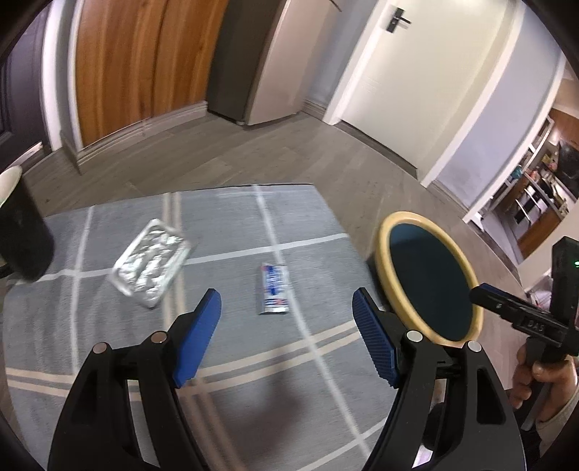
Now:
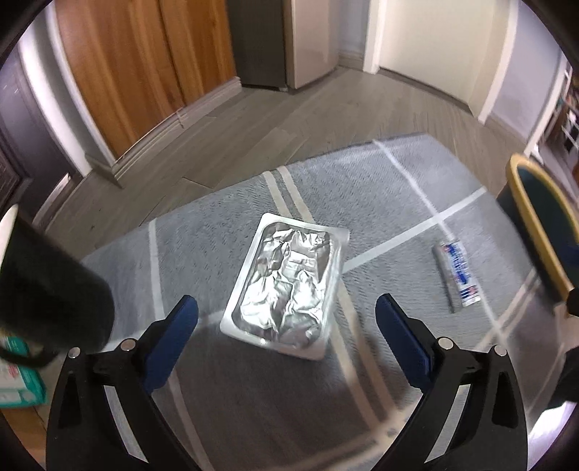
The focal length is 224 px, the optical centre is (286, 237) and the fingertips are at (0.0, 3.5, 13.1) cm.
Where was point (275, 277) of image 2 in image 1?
[143, 255]
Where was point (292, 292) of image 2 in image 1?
[148, 266]
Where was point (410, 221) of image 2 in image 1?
[247, 245]
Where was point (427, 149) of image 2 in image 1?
[300, 197]
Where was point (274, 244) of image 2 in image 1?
[150, 237]
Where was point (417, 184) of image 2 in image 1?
[270, 221]
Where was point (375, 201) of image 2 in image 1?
[226, 227]
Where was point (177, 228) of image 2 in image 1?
[104, 215]
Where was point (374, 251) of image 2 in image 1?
[210, 257]
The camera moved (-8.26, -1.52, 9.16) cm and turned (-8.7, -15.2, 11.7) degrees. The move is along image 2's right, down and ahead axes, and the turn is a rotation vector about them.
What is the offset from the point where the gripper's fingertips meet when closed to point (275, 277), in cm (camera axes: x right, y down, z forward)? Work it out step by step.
Same point in image 1: (143, 255)
Lens distortion: too large to triangulate
Depth by eye ~ 14.4 cm
Right of the camera = (x - centre x) * depth / focal length = (275 - 286) * 14.4 / 224 = -0.7 cm
Down from the camera = (y - centre y) * depth / focal length = (277 - 237) * 14.4 / 224 = 2.6 cm
Offset = (right, down, depth) - fingertips = (-0.7, 2.6, 14.4) - (0.0, 3.5, 13.1) = (-0.7, -0.9, 1.3) cm
Between the fingers? no
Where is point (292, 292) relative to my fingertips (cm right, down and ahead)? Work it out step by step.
Same point in image 1: (148, 266)
Lens distortion: too large to triangulate
Depth by eye ~ 13.8 cm
Right of the camera = (x - centre x) * depth / focal length = (292 - 286) * 13.8 / 224 = 0.4 cm
Down from the camera = (y - centre y) * depth / focal length = (292 - 237) * 13.8 / 224 = 3.4 cm
Offset = (right, down, depth) - fingertips = (0.4, 3.4, 13.8) - (0.0, 3.5, 13.1) = (0.4, -0.1, 0.7) cm
Between the fingers? maybe
